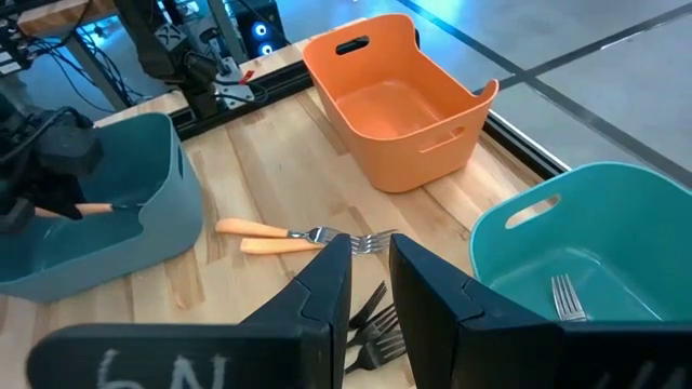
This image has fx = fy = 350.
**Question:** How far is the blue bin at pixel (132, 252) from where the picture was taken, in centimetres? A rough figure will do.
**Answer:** It's roughly 42 cm from the lens.

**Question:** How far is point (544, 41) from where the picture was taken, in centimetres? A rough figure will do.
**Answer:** Looks like 210 cm.

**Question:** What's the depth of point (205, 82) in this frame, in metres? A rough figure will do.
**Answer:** Somewhere near 0.60 m.

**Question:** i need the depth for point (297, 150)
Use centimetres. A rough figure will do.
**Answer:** Approximately 57 cm.

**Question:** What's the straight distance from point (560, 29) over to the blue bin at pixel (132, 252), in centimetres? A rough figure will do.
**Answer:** Roughly 259 cm.

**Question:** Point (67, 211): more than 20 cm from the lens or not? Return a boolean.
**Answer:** true

